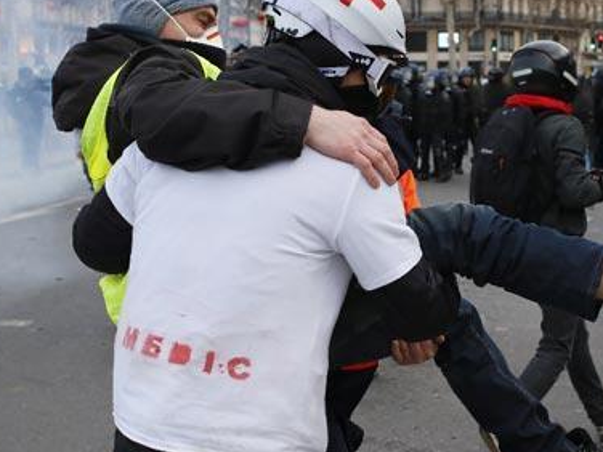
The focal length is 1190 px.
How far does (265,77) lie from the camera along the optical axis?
219 cm

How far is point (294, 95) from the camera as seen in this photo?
7.06 ft

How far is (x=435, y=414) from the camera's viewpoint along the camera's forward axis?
5.88 meters

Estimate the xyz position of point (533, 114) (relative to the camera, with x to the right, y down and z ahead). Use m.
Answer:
(0.98, -0.47, 5.06)

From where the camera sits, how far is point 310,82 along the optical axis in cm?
219

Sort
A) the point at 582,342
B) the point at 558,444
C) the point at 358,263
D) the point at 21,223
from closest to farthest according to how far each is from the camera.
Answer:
the point at 358,263 → the point at 558,444 → the point at 582,342 → the point at 21,223

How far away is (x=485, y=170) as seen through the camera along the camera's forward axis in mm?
5103

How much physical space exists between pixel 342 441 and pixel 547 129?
2.61 meters

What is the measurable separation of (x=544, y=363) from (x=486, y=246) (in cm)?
274

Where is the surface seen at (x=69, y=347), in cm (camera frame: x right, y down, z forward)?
(-145, 76, 743)

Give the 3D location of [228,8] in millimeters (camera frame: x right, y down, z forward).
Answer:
(-2981, -8870, 48836)

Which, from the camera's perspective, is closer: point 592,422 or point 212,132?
point 212,132

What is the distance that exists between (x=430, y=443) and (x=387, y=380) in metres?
1.20

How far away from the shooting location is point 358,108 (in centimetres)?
231

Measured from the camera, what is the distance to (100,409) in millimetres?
5972

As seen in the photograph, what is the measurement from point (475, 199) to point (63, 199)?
12.0 m

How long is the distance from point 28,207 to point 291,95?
13768mm

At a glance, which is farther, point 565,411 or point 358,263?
point 565,411

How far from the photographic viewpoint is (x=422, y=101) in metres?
19.6

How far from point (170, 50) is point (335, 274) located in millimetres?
987

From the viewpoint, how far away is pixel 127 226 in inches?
91.2

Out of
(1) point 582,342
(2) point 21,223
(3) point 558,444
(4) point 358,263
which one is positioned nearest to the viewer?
(4) point 358,263

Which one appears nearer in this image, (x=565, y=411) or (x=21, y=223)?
(x=565, y=411)
